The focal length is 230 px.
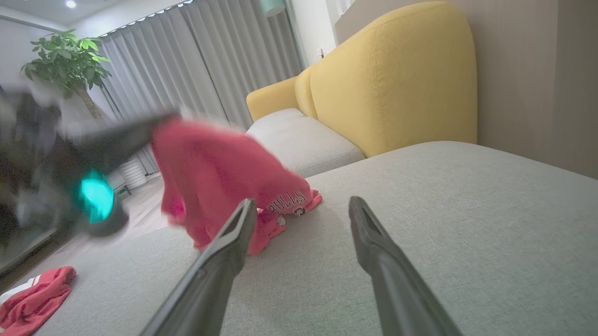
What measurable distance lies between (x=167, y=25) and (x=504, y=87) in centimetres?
404.1

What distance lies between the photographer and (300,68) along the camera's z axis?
11.689 ft

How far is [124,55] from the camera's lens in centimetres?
320.3

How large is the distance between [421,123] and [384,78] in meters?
0.16

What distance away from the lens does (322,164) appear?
0.74 m

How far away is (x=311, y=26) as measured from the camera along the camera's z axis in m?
2.27

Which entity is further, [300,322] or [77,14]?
[77,14]

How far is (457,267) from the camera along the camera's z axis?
0.713 feet

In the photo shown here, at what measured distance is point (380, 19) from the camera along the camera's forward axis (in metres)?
0.58

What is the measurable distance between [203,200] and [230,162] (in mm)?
48

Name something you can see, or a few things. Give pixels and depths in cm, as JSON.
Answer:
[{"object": "garment", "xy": [219, 173], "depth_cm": 24.4}, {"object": "yellow backrest", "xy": [387, 80], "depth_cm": 59.5}]

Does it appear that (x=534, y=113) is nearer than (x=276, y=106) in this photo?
Yes

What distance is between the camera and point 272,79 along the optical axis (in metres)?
3.58

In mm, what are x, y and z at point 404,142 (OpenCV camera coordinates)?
(299, -126, 655)

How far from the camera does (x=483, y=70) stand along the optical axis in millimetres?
601

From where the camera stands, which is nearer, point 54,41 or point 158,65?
point 54,41

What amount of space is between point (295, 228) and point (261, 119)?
240.3 centimetres

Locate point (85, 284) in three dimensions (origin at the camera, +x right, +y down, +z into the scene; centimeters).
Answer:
(-38.0, 17.4, 39.4)
